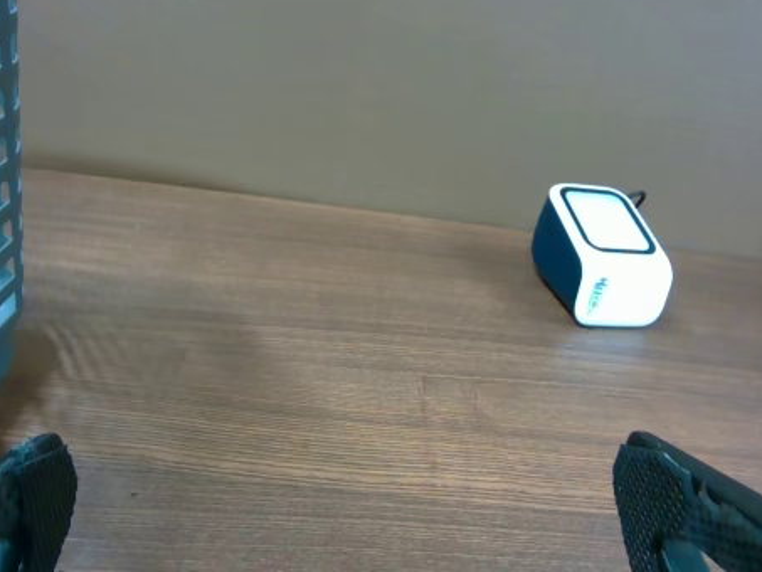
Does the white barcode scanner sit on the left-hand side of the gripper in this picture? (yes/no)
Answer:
No
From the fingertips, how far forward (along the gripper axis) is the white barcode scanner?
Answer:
About 0.342 m
